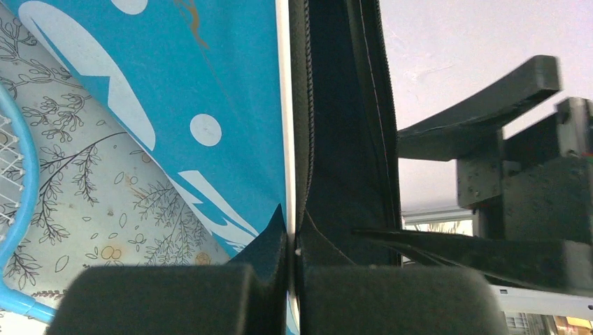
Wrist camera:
[INFO] the spot at pixel (570, 257) depth value: 12.0 cm.
[INFO] Distance (the spot at pixel (580, 257), the spot at pixel (523, 189)): 4.8 cm.
[INFO] sensor-to-spot at pixel (166, 195) distance: 25.6 cm.
[INFO] range the spot at pixel (578, 93) to the spot at pixel (469, 266): 56.7 cm.
